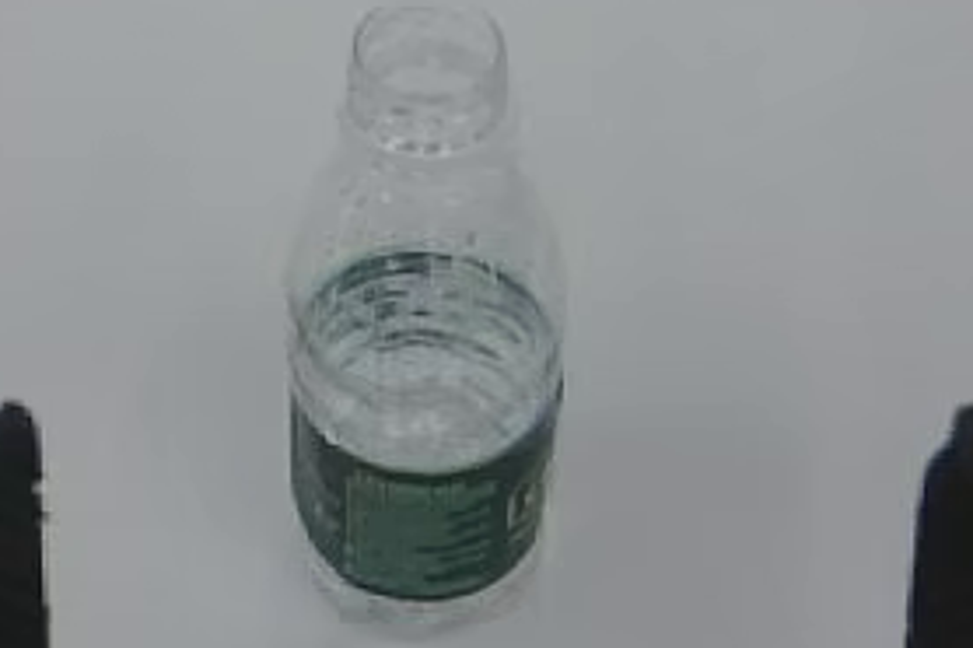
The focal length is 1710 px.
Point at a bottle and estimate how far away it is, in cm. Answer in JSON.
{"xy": [421, 278], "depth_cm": 33.9}
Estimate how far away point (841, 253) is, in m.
0.507
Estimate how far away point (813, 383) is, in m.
0.475
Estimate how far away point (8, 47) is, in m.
0.548
